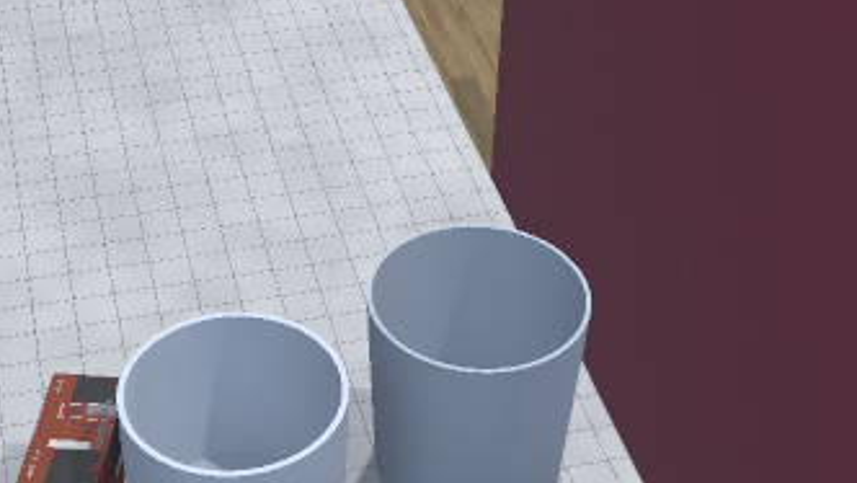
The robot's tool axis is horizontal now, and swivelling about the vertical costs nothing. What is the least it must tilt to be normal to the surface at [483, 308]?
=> 3 deg
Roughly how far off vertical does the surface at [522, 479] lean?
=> 4 deg
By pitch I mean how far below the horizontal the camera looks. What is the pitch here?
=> 39 deg
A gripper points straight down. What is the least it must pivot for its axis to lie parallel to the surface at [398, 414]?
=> 3 deg
